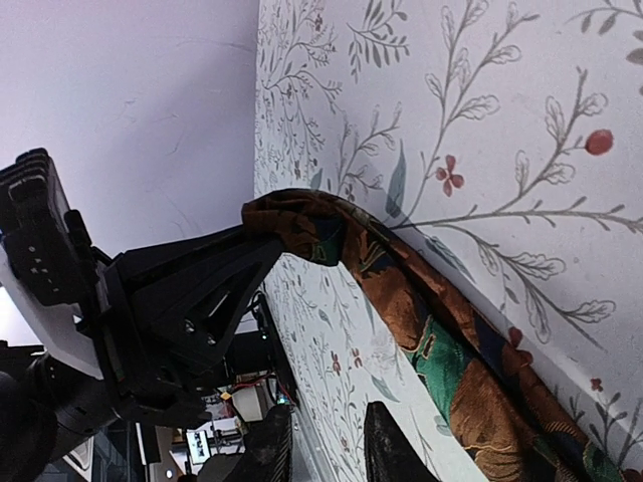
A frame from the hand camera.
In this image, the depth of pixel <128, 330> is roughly 12.6 cm.
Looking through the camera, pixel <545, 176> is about 7.6 cm away.
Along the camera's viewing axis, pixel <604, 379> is 6.0 cm out.
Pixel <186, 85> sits 47.7 cm from the camera.
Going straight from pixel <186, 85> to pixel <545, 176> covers 53.5 cm.
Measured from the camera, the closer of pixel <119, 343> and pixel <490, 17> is pixel <490, 17>.
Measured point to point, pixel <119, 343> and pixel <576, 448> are 16.8 cm apart.
